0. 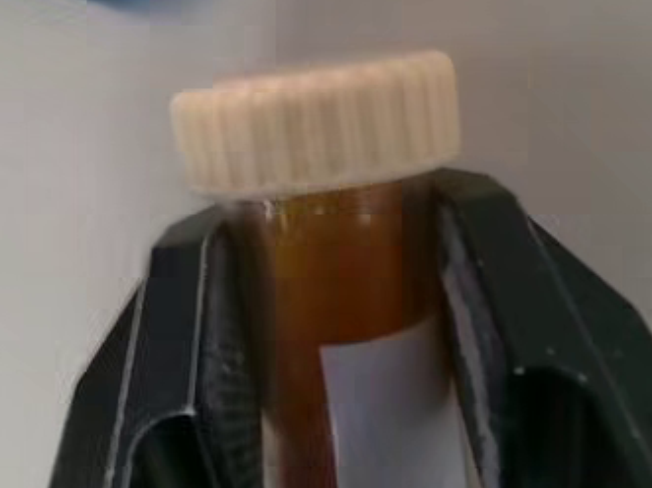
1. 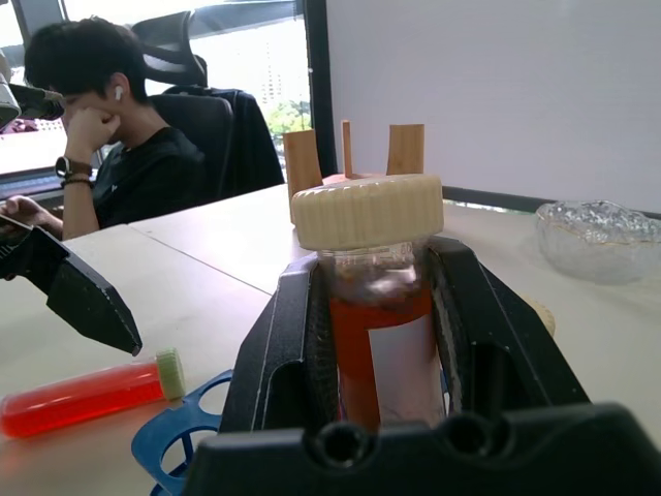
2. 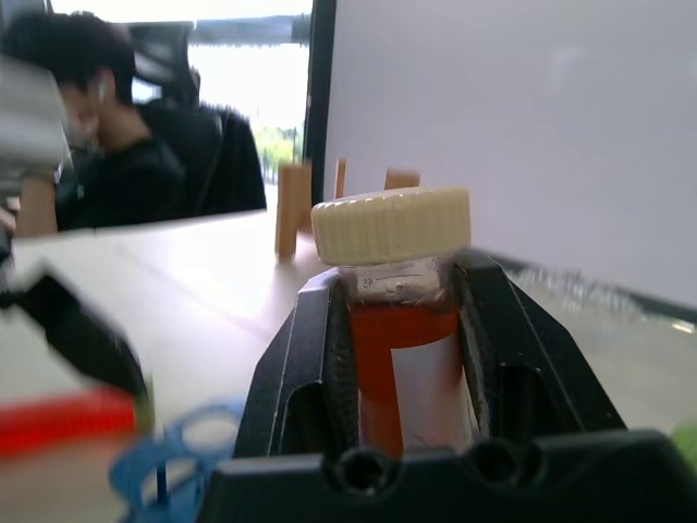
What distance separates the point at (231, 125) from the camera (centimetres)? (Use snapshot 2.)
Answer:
104 centimeters
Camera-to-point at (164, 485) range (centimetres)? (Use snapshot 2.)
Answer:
20 centimeters
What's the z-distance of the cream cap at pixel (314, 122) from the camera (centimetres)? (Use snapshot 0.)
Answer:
8 centimeters
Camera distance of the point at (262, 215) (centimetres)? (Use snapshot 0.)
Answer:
9 centimeters
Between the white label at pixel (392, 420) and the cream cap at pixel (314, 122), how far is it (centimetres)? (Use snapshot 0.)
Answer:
3 centimeters
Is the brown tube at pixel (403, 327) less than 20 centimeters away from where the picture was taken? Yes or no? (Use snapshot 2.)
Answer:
yes
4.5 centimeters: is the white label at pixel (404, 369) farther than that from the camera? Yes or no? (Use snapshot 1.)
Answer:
yes
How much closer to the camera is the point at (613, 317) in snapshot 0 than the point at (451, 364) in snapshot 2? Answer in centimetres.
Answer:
2 centimeters
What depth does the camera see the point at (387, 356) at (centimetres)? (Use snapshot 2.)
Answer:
9 centimeters
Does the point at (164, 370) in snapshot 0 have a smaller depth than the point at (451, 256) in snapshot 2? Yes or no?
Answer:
yes
